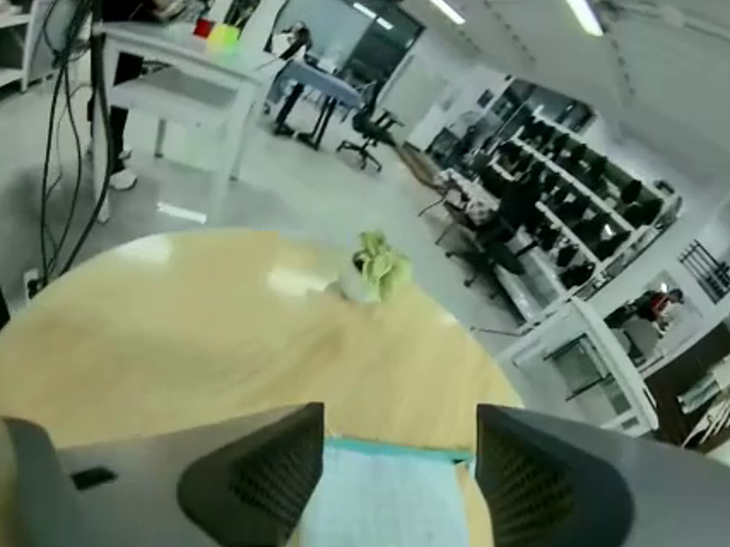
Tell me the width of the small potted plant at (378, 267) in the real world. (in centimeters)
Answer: 7.5
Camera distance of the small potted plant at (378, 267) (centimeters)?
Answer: 26.1
